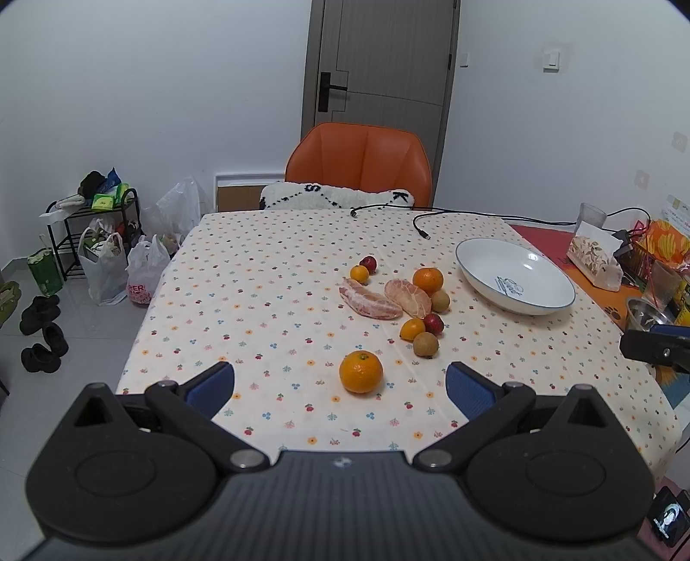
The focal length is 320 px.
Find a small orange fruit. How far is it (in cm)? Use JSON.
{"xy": [360, 369], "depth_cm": 26.9}
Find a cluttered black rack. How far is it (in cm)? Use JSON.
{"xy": [70, 240], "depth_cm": 154.2}
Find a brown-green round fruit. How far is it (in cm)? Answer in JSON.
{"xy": [425, 345], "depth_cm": 32.0}
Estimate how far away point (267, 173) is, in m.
1.739
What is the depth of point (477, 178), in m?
1.530
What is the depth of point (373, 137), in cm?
100.9
